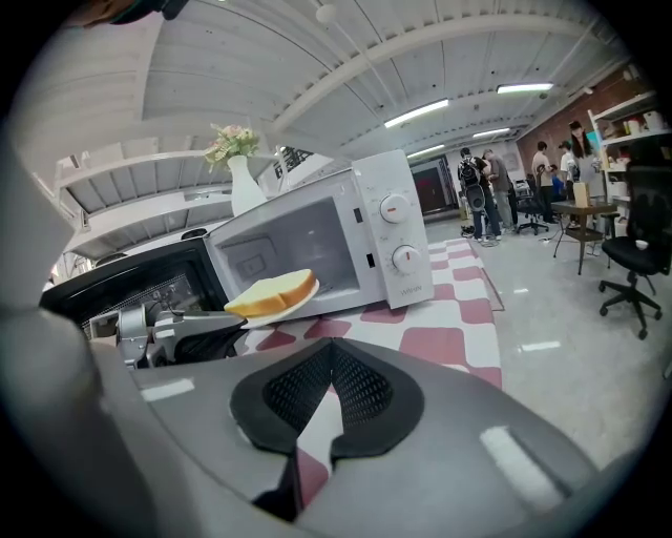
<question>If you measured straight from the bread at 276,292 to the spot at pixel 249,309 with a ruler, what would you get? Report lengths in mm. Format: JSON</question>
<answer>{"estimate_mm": 44}</answer>
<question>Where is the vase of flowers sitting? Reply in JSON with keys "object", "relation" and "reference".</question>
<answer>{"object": "vase of flowers", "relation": "on top of", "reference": "microwave"}</answer>
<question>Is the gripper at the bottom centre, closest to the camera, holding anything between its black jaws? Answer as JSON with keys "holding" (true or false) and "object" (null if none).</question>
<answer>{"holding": false, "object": null}</answer>
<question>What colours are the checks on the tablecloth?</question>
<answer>Red and white</answer>
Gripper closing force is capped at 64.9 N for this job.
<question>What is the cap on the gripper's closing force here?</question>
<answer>64.9 N</answer>
